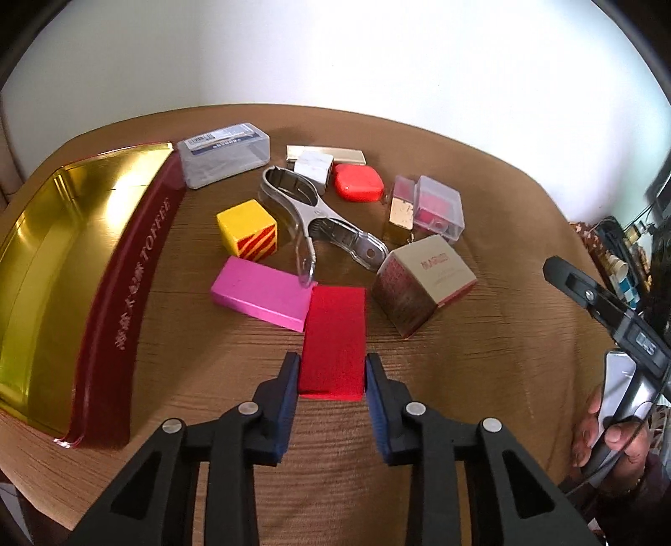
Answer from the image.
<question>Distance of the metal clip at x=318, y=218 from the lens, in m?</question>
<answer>0.167</answer>
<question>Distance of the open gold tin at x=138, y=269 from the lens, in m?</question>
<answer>0.124</answer>
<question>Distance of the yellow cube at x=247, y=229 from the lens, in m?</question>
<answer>0.147</answer>
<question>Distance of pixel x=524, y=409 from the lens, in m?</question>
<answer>0.139</answer>
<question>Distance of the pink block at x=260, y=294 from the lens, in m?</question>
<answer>0.141</answer>
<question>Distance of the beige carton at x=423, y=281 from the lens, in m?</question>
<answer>0.127</answer>
